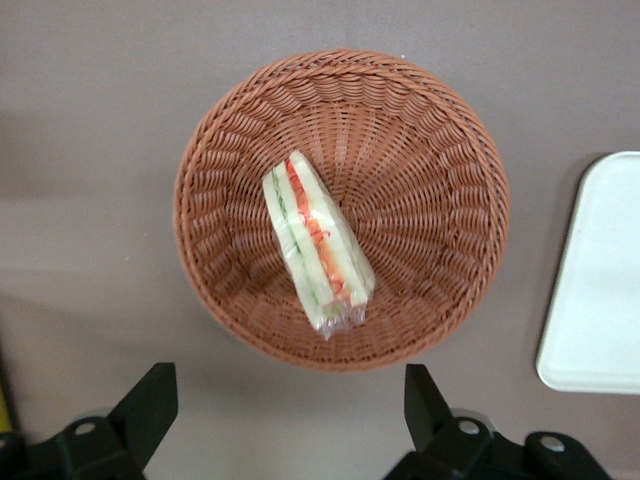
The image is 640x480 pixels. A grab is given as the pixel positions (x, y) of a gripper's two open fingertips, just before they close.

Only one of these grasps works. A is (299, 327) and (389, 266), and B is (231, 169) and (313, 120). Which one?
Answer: A

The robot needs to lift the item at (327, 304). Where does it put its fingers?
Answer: [[292, 290], [358, 241]]

